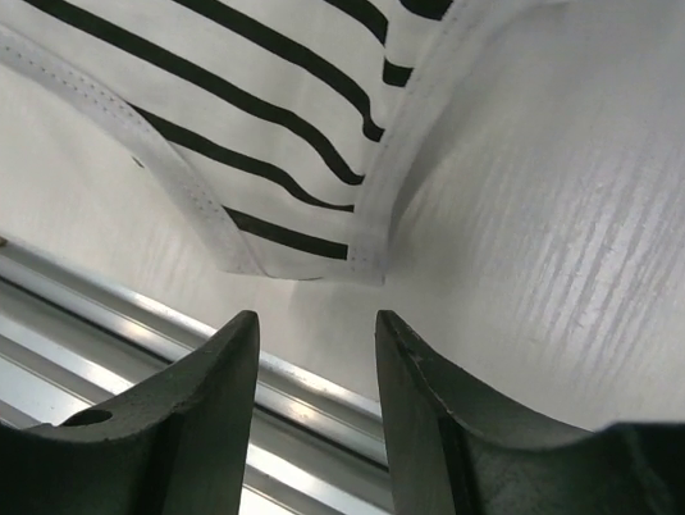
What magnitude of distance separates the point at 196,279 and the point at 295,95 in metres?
0.082

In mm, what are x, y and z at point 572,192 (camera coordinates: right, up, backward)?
(68, 19, -148)

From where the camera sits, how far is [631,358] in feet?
0.498

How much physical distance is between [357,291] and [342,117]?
61 millimetres

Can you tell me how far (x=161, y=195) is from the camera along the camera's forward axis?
18.3 centimetres

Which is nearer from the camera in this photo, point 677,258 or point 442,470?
point 442,470

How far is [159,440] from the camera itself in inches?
2.43

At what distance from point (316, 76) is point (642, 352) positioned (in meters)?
0.124

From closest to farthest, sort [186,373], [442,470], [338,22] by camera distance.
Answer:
[442,470], [186,373], [338,22]

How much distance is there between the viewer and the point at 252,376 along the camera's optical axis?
0.429ft

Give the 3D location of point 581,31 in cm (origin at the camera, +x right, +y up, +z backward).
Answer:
(6.7, 6.3, -14.1)

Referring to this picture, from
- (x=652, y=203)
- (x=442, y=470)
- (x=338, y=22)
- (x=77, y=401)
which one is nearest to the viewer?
(x=442, y=470)

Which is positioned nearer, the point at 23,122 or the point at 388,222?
the point at 388,222

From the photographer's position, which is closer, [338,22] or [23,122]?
[338,22]

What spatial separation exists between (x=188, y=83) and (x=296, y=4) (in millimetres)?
39

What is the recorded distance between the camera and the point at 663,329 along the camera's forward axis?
0.487ft

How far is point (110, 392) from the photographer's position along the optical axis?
8.02 inches

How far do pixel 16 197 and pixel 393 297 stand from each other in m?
0.159

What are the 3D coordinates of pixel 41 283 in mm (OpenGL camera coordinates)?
(-129, -11, -210)

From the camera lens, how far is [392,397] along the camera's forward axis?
0.116m

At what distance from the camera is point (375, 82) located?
0.121m

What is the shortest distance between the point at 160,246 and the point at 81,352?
62 mm

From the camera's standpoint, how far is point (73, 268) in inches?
7.93
